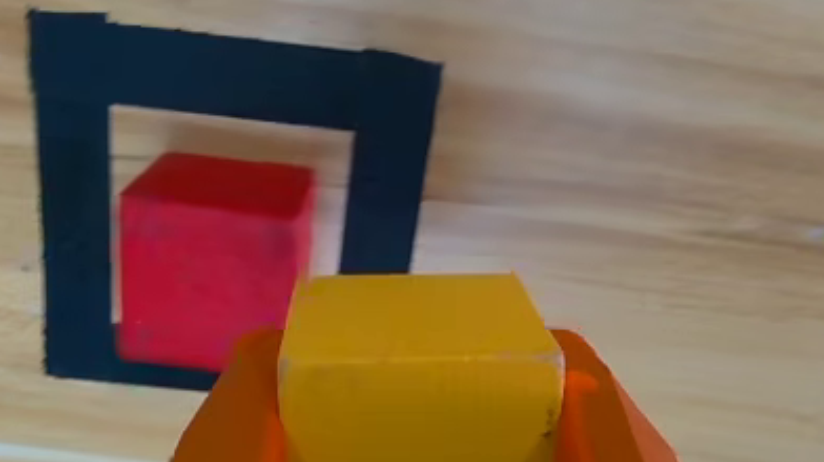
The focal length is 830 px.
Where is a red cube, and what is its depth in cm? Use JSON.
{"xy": [215, 232], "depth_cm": 17.8}
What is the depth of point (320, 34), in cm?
20.0
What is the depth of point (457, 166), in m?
0.21
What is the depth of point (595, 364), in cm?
12.9
